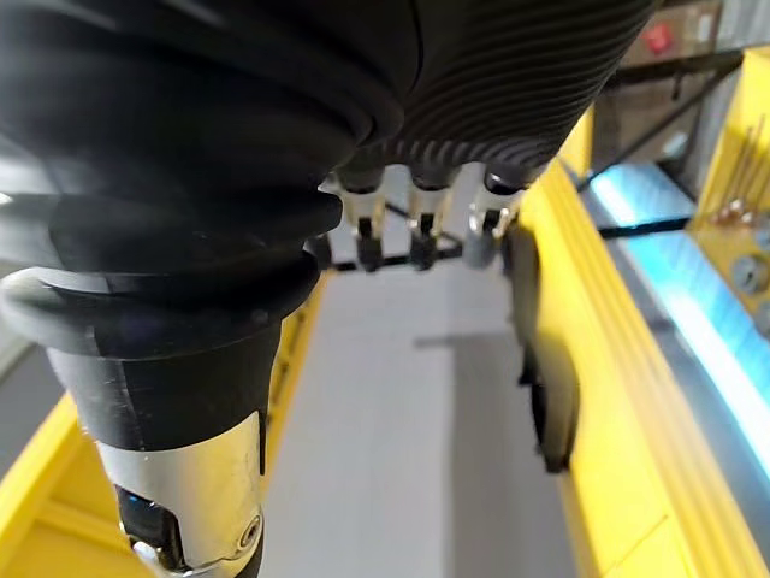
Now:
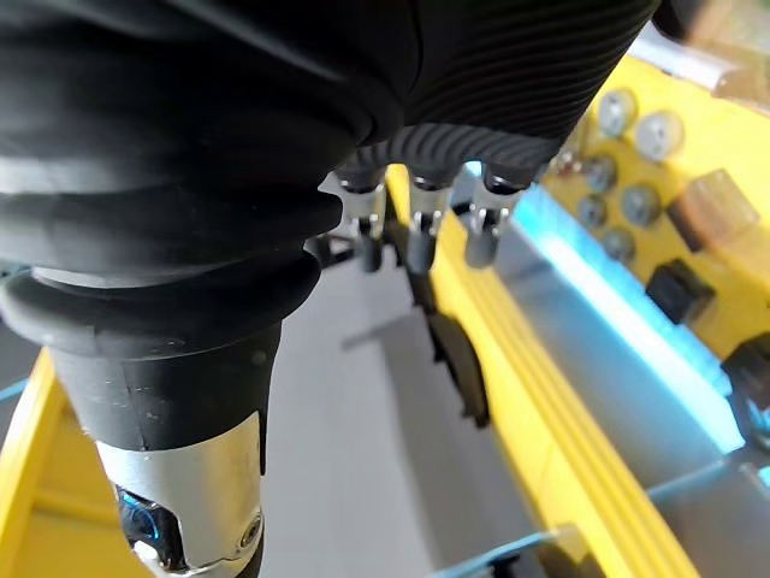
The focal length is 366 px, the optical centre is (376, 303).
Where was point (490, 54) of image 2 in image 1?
on the gripper
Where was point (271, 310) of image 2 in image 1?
on the gripper
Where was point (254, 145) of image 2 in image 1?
on the gripper
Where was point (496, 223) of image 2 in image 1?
on the gripper
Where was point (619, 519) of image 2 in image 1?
out of view
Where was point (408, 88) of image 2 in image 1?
on the gripper
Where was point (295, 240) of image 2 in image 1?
on the gripper
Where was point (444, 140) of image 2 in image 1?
on the gripper
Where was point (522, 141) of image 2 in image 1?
on the gripper
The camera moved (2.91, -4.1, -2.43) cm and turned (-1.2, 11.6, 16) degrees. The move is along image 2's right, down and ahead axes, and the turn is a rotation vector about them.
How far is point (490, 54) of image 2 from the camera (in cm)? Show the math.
In image 1: it moves with the camera, so can't triangulate
Depth by eye ≈ 6.3 cm
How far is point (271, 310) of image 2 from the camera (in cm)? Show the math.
In image 1: it moves with the camera, so can't triangulate
Depth by eye ≈ 6.5 cm
